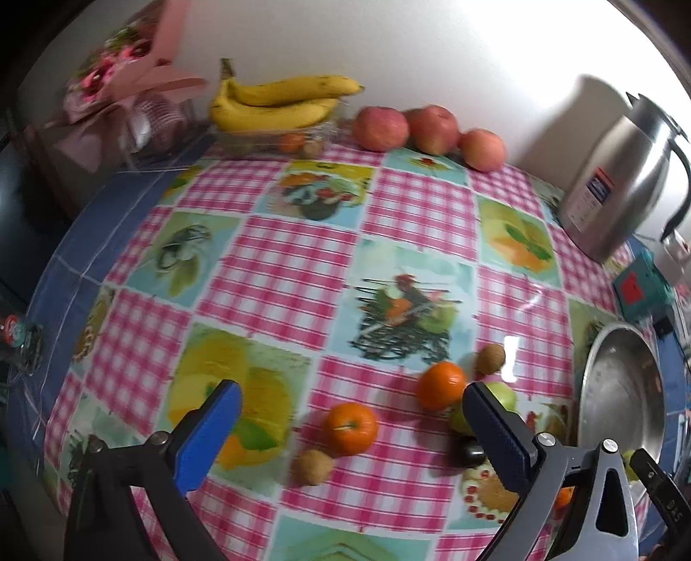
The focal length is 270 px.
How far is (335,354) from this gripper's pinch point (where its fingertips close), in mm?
73

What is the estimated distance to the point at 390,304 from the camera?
0.224 meters

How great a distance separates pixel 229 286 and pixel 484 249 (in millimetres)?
260

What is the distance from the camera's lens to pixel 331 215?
0.266 metres

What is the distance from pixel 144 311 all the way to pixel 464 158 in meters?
0.453

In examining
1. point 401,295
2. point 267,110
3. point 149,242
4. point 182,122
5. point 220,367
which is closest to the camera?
point 220,367

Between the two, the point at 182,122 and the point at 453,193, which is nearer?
the point at 453,193

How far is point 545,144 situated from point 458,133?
17.1cm

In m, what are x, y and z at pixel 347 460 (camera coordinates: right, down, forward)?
(-0.002, 0.111, 0.166)

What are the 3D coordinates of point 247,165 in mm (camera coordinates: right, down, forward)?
(-142, -191, 313)

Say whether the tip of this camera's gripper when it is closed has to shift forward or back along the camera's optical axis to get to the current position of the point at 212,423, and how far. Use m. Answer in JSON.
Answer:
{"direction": "back", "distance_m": 0.052}

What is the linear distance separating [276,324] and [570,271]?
347 mm

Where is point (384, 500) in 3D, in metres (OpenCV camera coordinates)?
(0.024, 0.141, 0.151)

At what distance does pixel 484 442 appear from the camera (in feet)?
0.269

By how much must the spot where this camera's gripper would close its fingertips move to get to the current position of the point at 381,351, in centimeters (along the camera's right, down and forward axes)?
(2.5, 0.2, 7.4)

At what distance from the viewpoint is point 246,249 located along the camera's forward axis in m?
0.247

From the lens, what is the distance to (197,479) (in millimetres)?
61

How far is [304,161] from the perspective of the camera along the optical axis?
0.318 meters

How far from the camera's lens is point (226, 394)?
9.4cm

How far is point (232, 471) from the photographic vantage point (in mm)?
155

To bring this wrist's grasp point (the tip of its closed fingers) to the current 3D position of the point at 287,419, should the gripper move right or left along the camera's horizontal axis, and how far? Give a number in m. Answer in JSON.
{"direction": "left", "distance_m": 0.046}

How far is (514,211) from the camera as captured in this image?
0.288 meters

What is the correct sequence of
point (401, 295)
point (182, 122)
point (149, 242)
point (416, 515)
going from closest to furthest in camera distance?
point (416, 515) < point (401, 295) < point (149, 242) < point (182, 122)

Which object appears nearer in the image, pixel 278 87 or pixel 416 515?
pixel 416 515

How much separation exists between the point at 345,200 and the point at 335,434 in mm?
234

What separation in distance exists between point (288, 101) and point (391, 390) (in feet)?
1.255

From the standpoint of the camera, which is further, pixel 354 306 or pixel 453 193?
pixel 453 193
